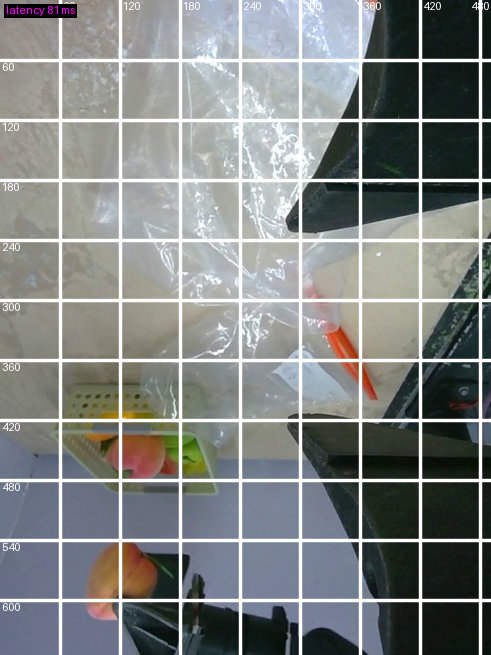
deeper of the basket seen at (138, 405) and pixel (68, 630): pixel (68, 630)
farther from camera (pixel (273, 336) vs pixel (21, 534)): pixel (21, 534)
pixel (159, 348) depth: 21 inches
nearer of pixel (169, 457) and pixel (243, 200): pixel (243, 200)
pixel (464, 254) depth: 15 inches
